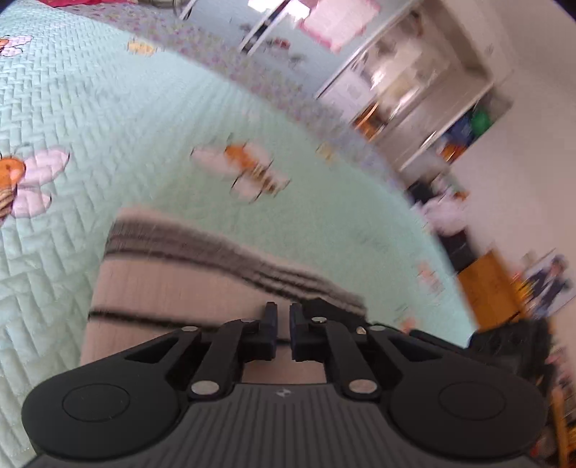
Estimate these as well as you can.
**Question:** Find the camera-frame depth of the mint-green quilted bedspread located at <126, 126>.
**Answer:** I'd estimate 26.6 cm.

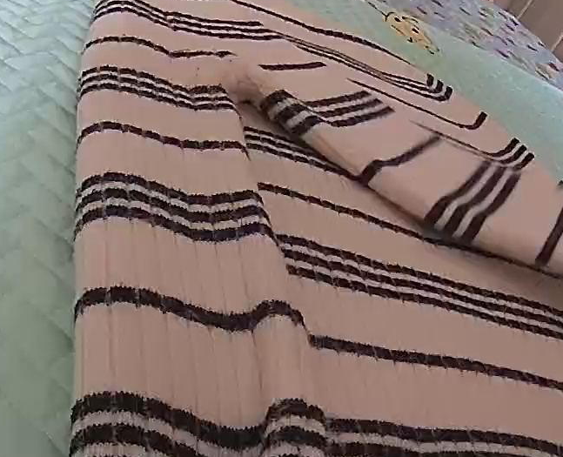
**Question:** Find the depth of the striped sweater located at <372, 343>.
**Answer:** I'd estimate 23.2 cm.

